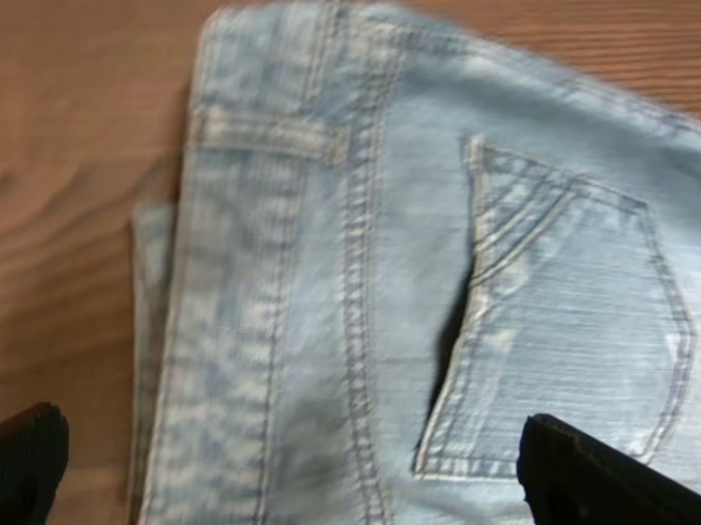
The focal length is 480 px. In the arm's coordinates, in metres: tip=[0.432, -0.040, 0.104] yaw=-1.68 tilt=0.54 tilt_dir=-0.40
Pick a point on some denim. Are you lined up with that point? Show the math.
Denim: at (449, 201)
Spot straight below the gripper: (249, 355)
Gap right in the picture ≈ 0.073 m
Gap up in the picture ≈ 0.063 m
Picture right, in the arm's axes = (cos(yaw), sin(yaw)) = (cos(-1.68), sin(-1.68)) = (-0.109, -0.994)
Picture up, in the arm's axes = (-sin(yaw), cos(yaw)) = (0.994, -0.109)
Move = gap right * picture right + gap up * picture up = 0.073 * (-0.109, -0.994) + 0.063 * (0.994, -0.109) = (0.055, -0.079) m
Goal = tip + move = (0.432, -0.040) + (0.055, -0.079) = (0.487, -0.119) m
Distance to move = sqrt(0.055^2 + (-0.079)^2) = 0.096 m
Lined up (within 0.02 m)? 0.096 >= 0.02, so no
